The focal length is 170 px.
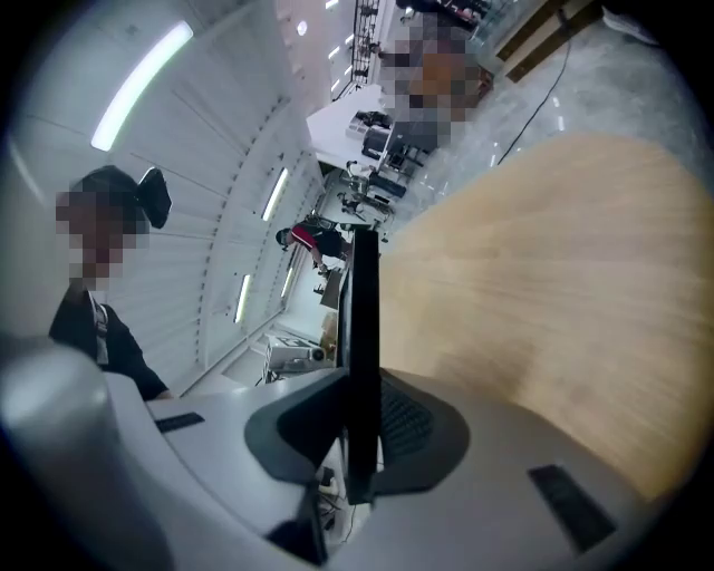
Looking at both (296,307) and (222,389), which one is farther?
(296,307)

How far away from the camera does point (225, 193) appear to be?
1.947m

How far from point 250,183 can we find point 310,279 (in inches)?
137.14

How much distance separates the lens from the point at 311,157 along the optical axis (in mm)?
3717

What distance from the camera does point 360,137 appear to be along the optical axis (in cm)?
357.0

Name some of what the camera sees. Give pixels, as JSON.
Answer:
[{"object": "tabletop", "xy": [558, 301]}]

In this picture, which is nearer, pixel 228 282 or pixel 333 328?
pixel 228 282

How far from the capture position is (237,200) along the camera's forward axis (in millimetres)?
2125

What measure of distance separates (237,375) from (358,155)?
5781 mm

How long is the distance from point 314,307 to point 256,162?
4.320 meters

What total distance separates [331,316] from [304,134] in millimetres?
4671

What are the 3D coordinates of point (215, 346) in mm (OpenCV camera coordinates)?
(-3058, 1268, 2809)

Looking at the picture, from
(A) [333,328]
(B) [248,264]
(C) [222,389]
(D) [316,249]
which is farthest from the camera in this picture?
(A) [333,328]

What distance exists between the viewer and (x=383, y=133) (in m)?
2.792

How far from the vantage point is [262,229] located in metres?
3.387

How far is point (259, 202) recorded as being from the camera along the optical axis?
2845 millimetres

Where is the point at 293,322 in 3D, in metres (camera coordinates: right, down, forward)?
(-2.258, 1.241, 5.447)

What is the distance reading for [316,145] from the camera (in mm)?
3438
